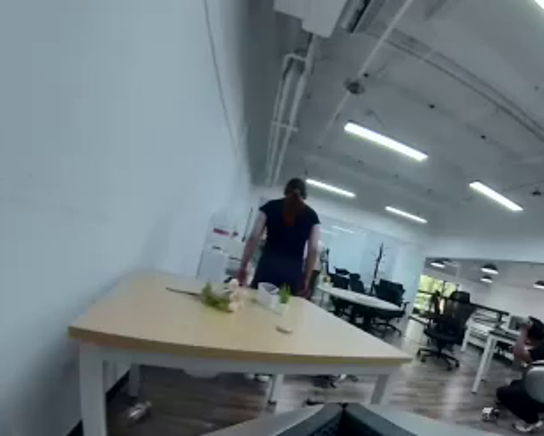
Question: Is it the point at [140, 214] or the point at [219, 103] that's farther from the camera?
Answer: The point at [219, 103]

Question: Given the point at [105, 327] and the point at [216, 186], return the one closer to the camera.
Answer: The point at [105, 327]

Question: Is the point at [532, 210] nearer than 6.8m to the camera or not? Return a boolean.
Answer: True

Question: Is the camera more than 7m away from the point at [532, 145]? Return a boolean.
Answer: False

